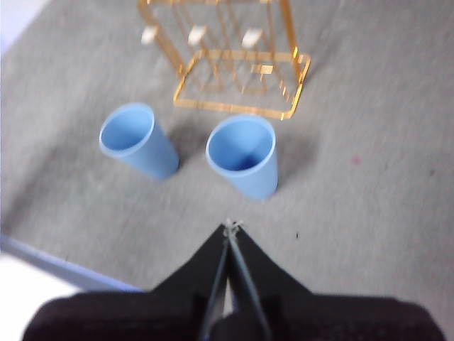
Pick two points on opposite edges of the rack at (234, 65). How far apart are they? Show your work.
Physical size ≈ 24.2 cm
Edge pixels: (167, 60), (311, 60)
Size in pixels = 311 - 167 = 144 px
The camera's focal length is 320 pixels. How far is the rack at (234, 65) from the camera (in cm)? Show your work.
Distance = focal length × physical size / size in pixels = 320 × 24.2 / 144 = 53.8 cm
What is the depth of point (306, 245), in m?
0.40
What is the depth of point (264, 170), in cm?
36.9
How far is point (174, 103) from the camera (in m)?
0.58
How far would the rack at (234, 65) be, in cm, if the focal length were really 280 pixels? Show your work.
Distance = focal length × physical size / size in pixels = 280 × 24.2 / 144 = 47.1 cm
